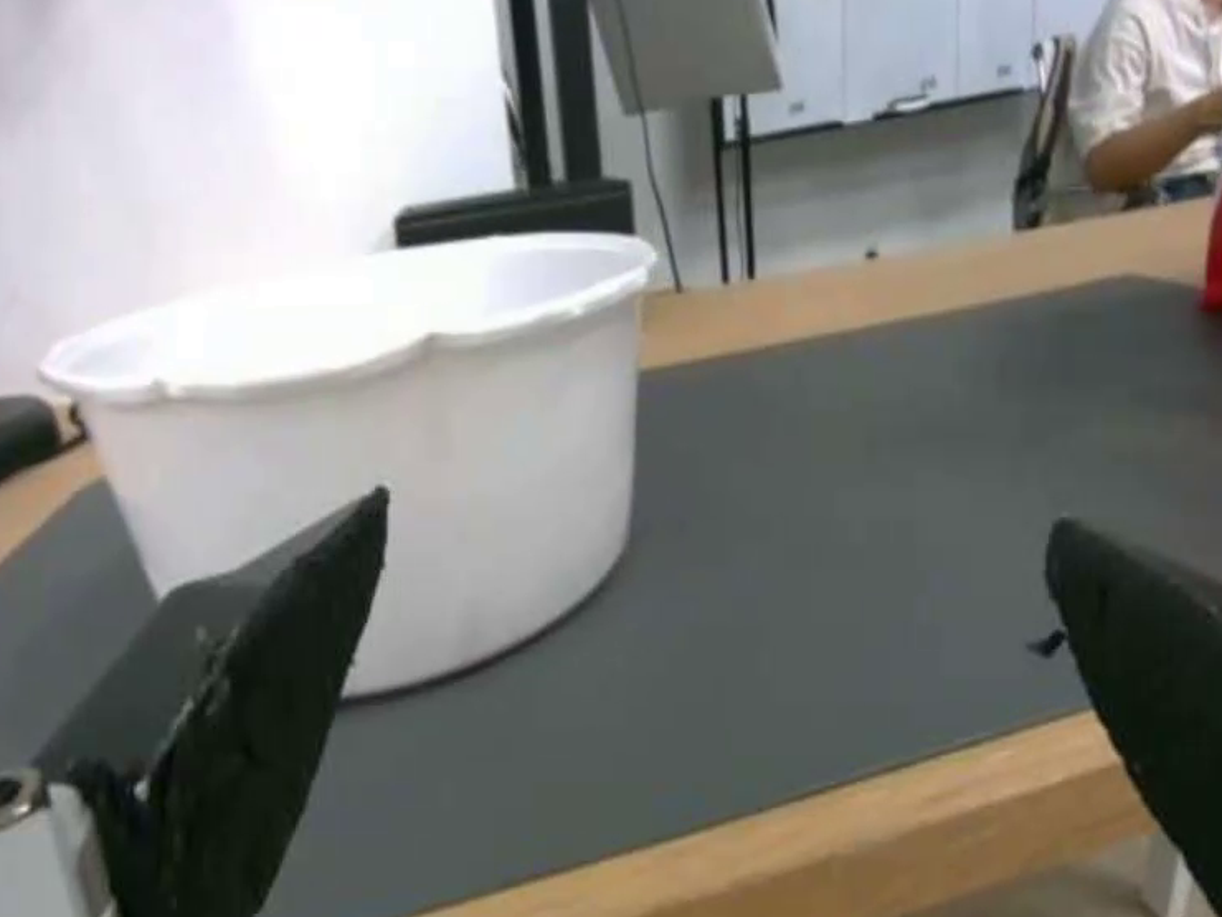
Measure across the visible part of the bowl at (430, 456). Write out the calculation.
True size ≈ 18.7 cm
Opposite edges: (131, 535), (636, 403)
Size in the image = √((636 - 131)² + (535 - 403)²) = 522 px
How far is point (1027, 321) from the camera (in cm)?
58.9
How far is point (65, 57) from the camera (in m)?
0.67
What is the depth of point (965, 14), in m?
2.84
